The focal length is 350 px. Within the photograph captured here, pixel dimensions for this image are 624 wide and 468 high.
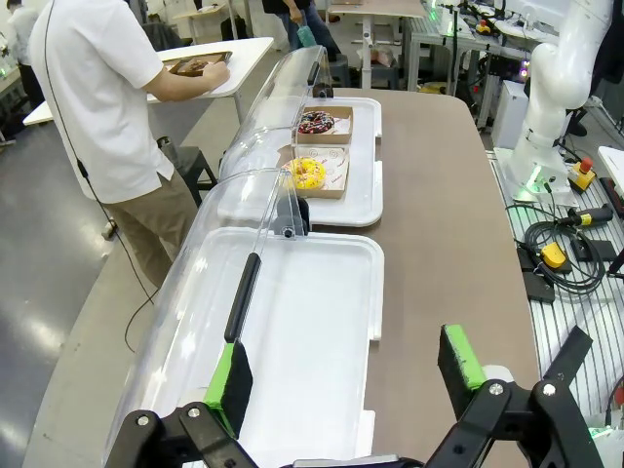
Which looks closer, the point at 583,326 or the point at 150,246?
the point at 583,326

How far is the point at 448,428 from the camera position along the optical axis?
1.345 feet

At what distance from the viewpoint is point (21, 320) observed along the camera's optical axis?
5.006 ft

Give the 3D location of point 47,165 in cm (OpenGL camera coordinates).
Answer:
(-228.7, 67.2, -250.4)

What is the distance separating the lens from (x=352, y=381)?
444 millimetres

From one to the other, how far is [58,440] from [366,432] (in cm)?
153.5

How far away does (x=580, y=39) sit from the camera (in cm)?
52.5

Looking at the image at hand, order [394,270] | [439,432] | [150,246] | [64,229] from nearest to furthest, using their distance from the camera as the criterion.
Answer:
[439,432], [394,270], [150,246], [64,229]

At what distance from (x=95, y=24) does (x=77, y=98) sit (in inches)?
7.06

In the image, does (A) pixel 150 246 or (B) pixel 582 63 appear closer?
(B) pixel 582 63

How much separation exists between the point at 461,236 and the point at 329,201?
0.26m

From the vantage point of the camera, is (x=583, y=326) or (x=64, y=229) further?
(x=64, y=229)

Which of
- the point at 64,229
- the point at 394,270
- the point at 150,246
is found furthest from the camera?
the point at 64,229

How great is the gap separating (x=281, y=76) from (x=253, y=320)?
0.49 metres

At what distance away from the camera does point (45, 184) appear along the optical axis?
231.6cm

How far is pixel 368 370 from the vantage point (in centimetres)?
47.1

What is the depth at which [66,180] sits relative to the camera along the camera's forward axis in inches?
91.86

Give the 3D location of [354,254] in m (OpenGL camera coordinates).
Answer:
(0.080, -0.022, -0.579)

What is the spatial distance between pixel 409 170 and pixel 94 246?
6.264ft

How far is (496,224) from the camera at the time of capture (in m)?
0.62

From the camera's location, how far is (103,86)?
2.156ft

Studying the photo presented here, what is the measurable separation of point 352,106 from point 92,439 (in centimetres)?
161.0

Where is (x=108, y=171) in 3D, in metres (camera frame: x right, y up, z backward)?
(-0.494, 0.176, -0.783)
